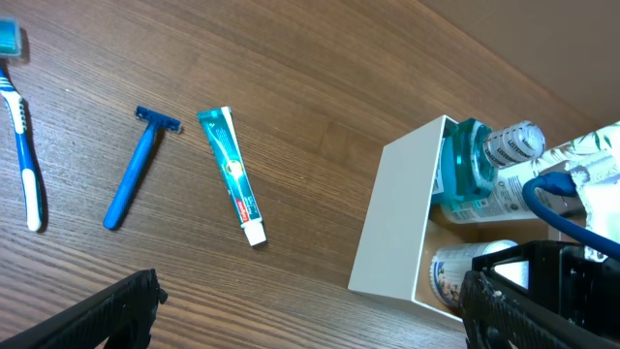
To keep clear of the teal laminate toothpaste tube, which way should the gripper head, right or left, from the camera's view?
Answer:
right
Would shifting the gripper to the right, as the camera sees it, shrink its sideways misalignment with the teal laminate toothpaste tube?
Answer:
no
